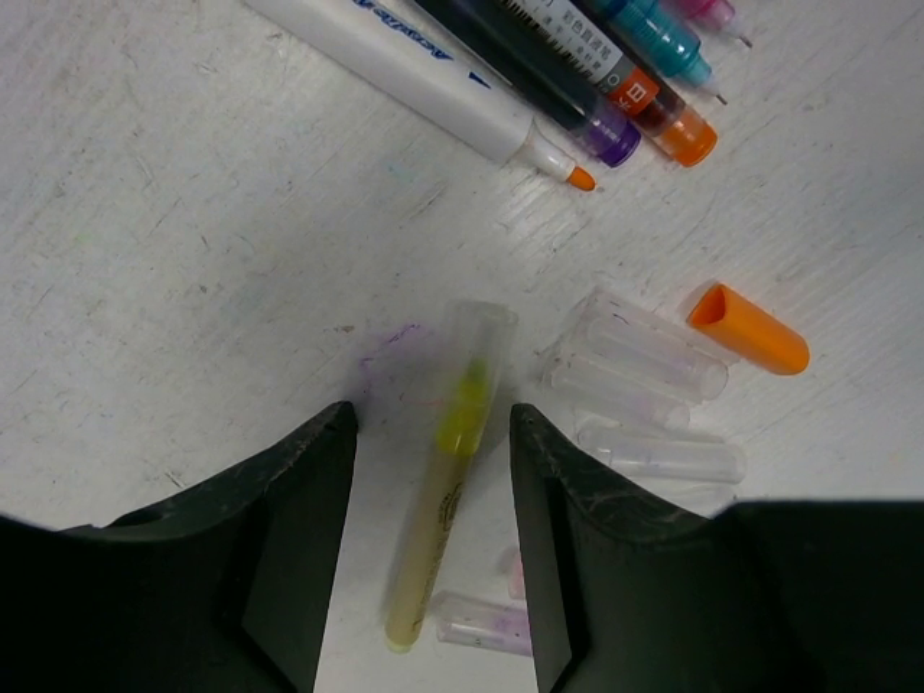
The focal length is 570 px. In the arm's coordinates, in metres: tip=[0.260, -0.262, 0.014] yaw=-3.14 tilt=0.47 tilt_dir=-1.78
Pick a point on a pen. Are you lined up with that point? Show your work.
Pen: at (357, 32)
Going straight down, the gripper lands at: (429, 409)
Offset right in the image ≈ -0.013 m
Offset up in the image ≈ 0.088 m
Image right, in the arm's axes = (cos(yaw), sin(yaw)) = (cos(-3.14), sin(-3.14)) = (-1.000, -0.002)
Image up, in the arm's axes = (-sin(yaw), cos(yaw)) = (0.002, -1.000)
Move = offset right · image right + offset up · image up = -0.013 · (-1.000, -0.002) + 0.088 · (0.002, -1.000) = (0.013, -0.088) m
Target = tip + move = (0.260, -0.262) + (0.013, -0.088) = (0.273, -0.350) m
Length of the move = √(0.013² + (-0.088)²) = 0.089 m
Lined up (within 0.02 m)? 0.089 ≥ 0.02, so no
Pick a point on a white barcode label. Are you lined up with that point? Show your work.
White barcode label: at (575, 44)
Going straight down, the gripper lands at: (429, 409)
Offset right in the image ≈ 0.029 m
Offset up in the image ≈ 0.087 m
Image right, in the arm's axes = (cos(yaw), sin(yaw)) = (cos(-3.14), sin(-3.14)) = (-1.000, -0.002)
Image up, in the arm's axes = (-sin(yaw), cos(yaw)) = (0.002, -1.000)
Move = offset right · image right + offset up · image up = 0.029 · (-1.000, -0.002) + 0.087 · (0.002, -1.000) = (-0.029, -0.087) m
Target = tip + move = (0.260, -0.262) + (-0.029, -0.087) = (0.231, -0.349) m
Length of the move = √((-0.029)² + (-0.087)²) = 0.092 m
Lined up (within 0.02 m)? 0.092 ≥ 0.02, so no
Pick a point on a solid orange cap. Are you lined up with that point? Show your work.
Solid orange cap: at (724, 314)
Going straight down, the gripper lands at: (429, 409)
Offset right in the image ≈ 0.071 m
Offset up in the image ≈ 0.029 m
Image right, in the arm's axes = (cos(yaw), sin(yaw)) = (cos(-3.14), sin(-3.14)) = (-1.000, -0.002)
Image up, in the arm's axes = (-sin(yaw), cos(yaw)) = (0.002, -1.000)
Move = offset right · image right + offset up · image up = 0.071 · (-1.000, -0.002) + 0.029 · (0.002, -1.000) = (-0.071, -0.029) m
Target = tip + move = (0.260, -0.262) + (-0.071, -0.029) = (0.189, -0.291) m
Length of the move = √((-0.071)² + (-0.029)²) = 0.077 m
Lined up (within 0.02 m)? 0.077 ≥ 0.02, so no
